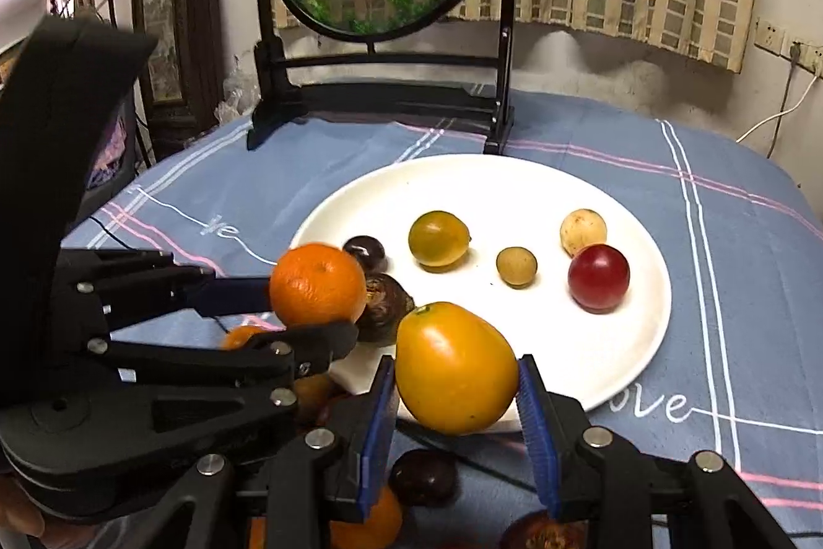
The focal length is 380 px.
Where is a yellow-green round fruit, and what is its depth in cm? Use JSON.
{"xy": [439, 238], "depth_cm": 25.0}
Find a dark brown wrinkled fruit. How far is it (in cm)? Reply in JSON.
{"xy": [422, 476], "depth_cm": 14.9}
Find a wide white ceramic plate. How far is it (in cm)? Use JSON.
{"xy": [511, 201], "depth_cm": 32.5}
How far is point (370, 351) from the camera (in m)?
0.21
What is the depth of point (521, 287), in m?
0.26
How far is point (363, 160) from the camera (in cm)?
40.4
